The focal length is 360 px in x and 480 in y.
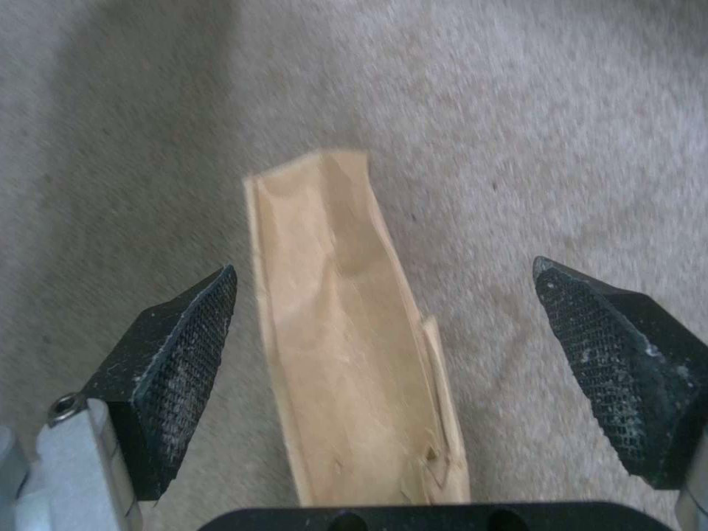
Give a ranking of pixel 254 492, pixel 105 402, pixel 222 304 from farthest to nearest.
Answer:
pixel 254 492, pixel 222 304, pixel 105 402

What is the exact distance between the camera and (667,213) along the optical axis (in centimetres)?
22.6

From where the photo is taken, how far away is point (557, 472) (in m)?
0.19

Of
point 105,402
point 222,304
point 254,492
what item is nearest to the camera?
point 105,402

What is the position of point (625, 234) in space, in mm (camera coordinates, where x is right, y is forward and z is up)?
(173, 224, 15)

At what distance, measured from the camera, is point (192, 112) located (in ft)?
0.83

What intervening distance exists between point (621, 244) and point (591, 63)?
0.337 feet

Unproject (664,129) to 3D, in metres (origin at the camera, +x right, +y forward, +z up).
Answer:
(0.211, 0.239, 0.070)

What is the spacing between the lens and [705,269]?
21.6 centimetres

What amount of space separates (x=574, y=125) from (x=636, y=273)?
3.29 inches

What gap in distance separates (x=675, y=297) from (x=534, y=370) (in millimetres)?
96

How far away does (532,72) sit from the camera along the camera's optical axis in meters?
0.25

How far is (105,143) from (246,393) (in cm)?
17.4

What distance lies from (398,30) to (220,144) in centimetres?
14.4

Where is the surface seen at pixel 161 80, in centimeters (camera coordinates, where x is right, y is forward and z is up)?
(-14.3, 26.0, 10.3)

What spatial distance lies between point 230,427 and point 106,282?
0.11 metres

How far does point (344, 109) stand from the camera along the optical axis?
25.3 cm

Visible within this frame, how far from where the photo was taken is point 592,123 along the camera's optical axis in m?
0.24

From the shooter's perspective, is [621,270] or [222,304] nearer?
[222,304]

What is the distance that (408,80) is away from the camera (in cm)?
25.7

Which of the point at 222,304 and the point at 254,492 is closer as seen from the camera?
the point at 222,304

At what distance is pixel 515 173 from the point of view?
238 millimetres
